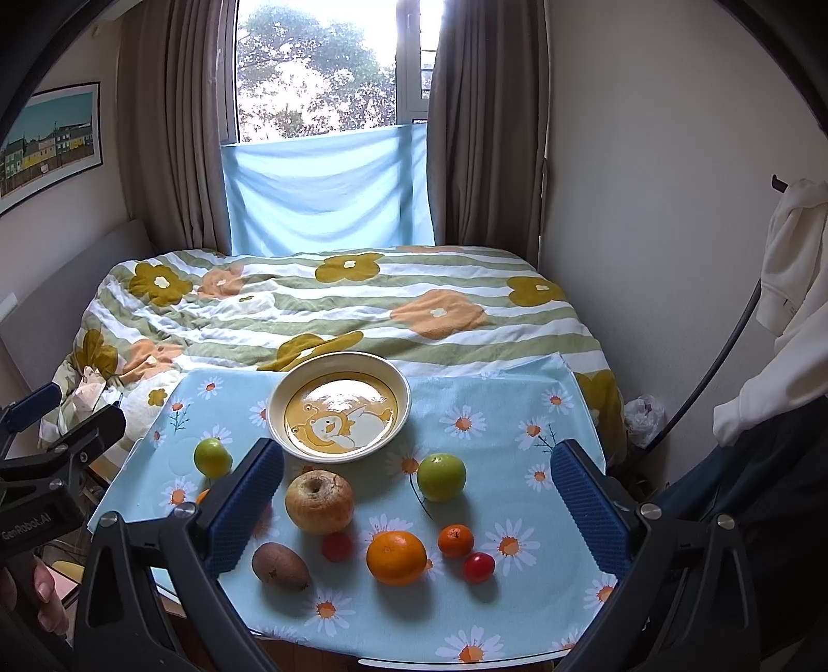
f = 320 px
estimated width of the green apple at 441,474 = 5.1 cm
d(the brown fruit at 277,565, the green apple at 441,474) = 19.3 cm
